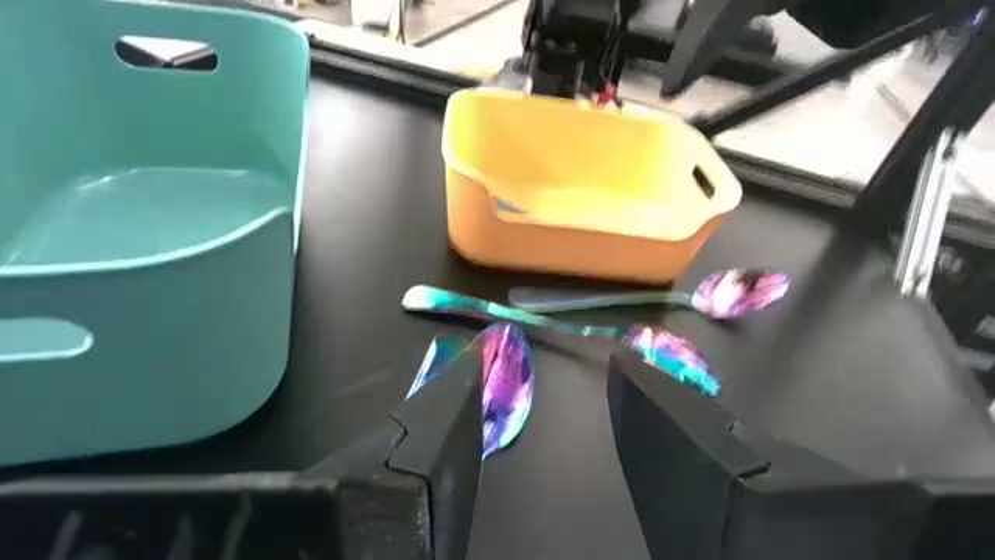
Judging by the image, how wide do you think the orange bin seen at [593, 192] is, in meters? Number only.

0.187

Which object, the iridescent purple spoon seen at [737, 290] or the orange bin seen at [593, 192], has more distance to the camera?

orange bin

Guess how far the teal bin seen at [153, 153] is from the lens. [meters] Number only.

0.363

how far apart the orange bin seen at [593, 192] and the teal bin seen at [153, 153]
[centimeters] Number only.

34.4

